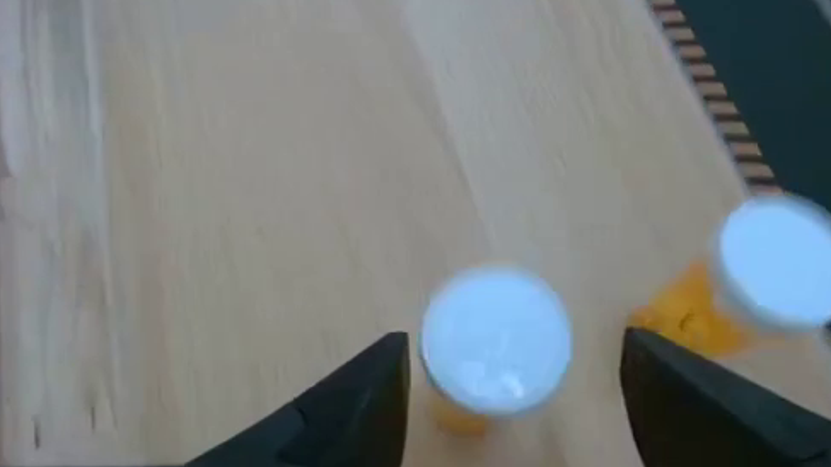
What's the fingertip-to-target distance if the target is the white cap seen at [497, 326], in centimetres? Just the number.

1.7

